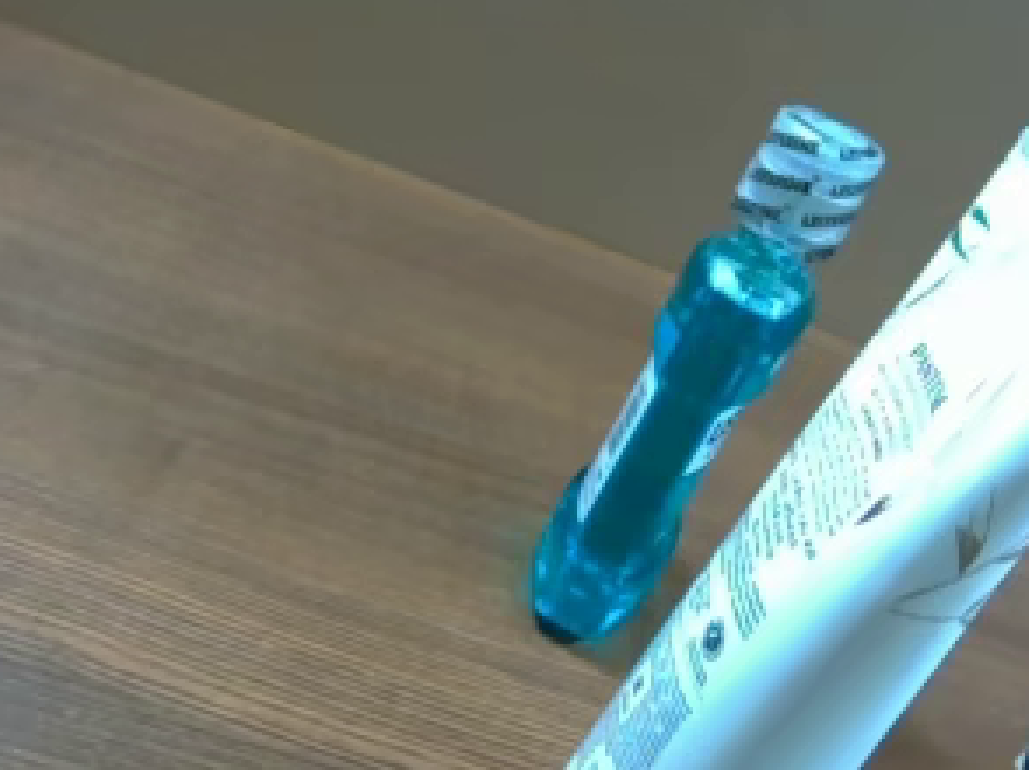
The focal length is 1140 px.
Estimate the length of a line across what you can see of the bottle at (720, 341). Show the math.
True size ≈ 17.9 cm
Opposite edges: (556, 637), (842, 123)
Apparent size = √((842 − 556)² + (637 − 123)²) = 588 px
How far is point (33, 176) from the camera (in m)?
0.486
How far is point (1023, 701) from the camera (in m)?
0.420
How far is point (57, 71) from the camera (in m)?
0.581
